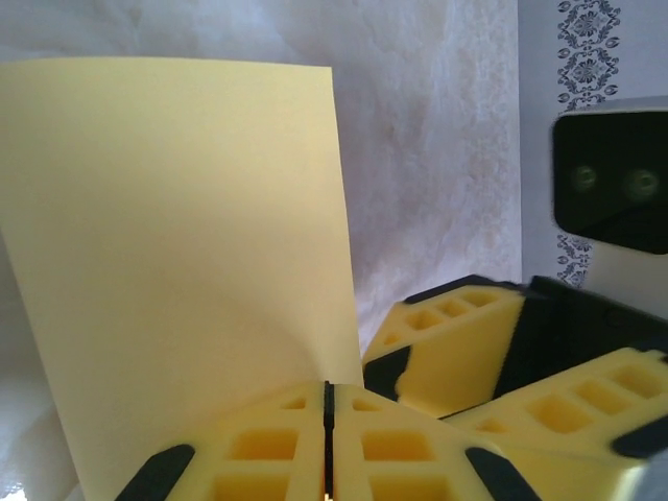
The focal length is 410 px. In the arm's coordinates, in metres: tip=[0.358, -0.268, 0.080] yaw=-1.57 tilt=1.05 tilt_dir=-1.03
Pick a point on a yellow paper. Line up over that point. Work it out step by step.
Yellow paper: at (172, 208)
Going straight down, the gripper lands at: (162, 361)
Offset right in the image ~ -0.029 m (measured in the arm's xy plane; from this camera angle, the point appears right of the landing spot)
Offset up in the image ~ 0.043 m
Image right, in the arm's axes = (cos(yaw), sin(yaw)) = (cos(-1.57), sin(-1.57)) = (0.001, -1.000)
Image up, in the arm's axes = (-sin(yaw), cos(yaw)) = (1.000, 0.001)
Move = offset right * image right + offset up * image up = -0.029 * (0.001, -1.000) + 0.043 * (1.000, 0.001) = (0.043, 0.029) m
New position = tip + move = (0.358, -0.268) + (0.043, 0.029) = (0.401, -0.239) m
Length of the move = sqrt(0.043**2 + 0.029**2) = 0.052 m
Lined up already (within 0.02 m)? 0.052 >= 0.02, so no
